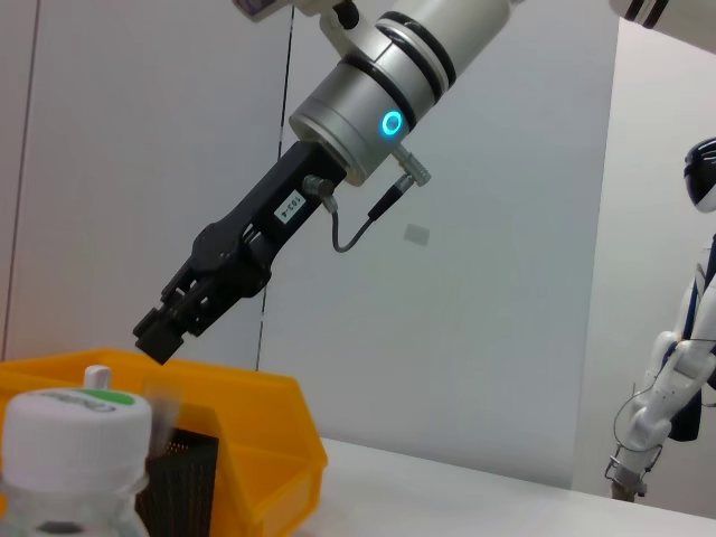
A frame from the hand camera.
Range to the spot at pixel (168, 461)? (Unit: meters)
Around 0.339 m.
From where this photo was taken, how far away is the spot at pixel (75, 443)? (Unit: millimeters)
Around 158 mm.
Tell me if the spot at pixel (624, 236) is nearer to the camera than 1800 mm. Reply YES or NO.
NO.
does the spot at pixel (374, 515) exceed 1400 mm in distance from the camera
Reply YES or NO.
NO.
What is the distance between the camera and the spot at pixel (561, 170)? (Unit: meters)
Around 0.768 m.
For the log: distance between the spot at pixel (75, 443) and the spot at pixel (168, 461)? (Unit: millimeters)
Around 191 mm.
